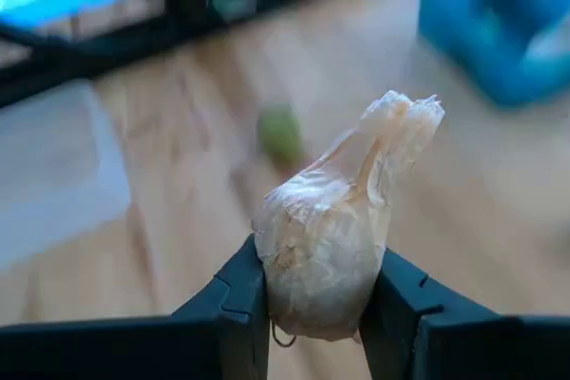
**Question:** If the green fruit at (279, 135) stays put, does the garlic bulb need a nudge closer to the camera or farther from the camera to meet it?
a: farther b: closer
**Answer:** a

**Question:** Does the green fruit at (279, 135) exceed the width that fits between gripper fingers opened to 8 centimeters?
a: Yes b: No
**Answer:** b

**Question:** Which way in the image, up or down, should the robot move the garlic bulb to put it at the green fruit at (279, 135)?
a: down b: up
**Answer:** b

